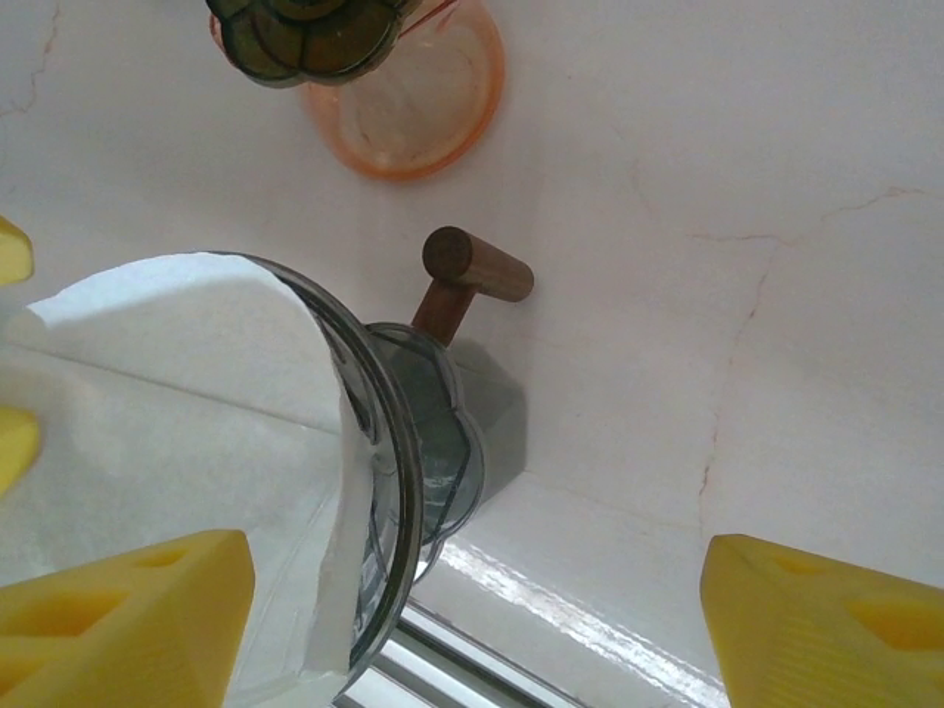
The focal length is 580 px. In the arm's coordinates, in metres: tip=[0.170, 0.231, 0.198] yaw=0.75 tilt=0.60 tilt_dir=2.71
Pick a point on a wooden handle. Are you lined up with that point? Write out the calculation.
Wooden handle: at (466, 266)
Where the gripper would land if lowered straight down: (574, 459)
Error right in the picture ≈ -0.027 m
Error up in the picture ≈ 0.072 m
Picture right, in the arm's axes = (cos(yaw), sin(yaw)) = (cos(0.75), sin(0.75)) = (0.732, 0.682)
Picture up, in the arm's axes = (-sin(yaw), cos(yaw)) = (-0.682, 0.732)
Move = error right * picture right + error up * picture up = -0.027 * (0.732, 0.682) + 0.072 * (-0.682, 0.732) = (-0.069, 0.034) m
New position = tip + move = (0.170, 0.231) + (-0.069, 0.034) = (0.101, 0.265) m
Distance to move = sqrt((-0.069)^2 + 0.034^2) = 0.077 m
Lined up (within 0.02 m)? 0.077 >= 0.02, so no
